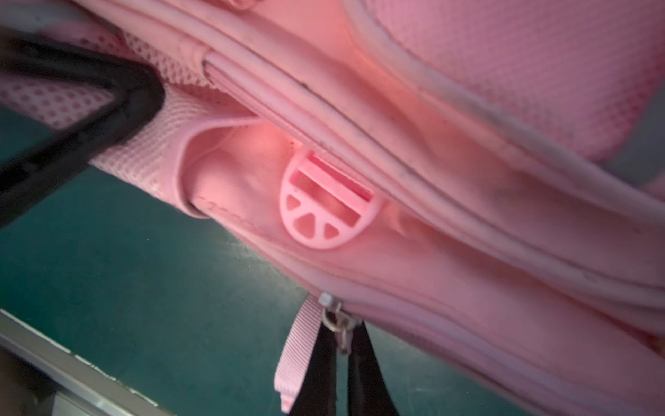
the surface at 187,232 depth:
14 cm
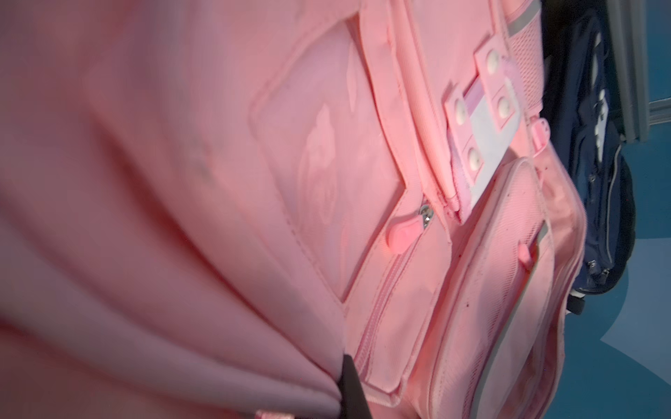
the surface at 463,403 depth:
17 cm
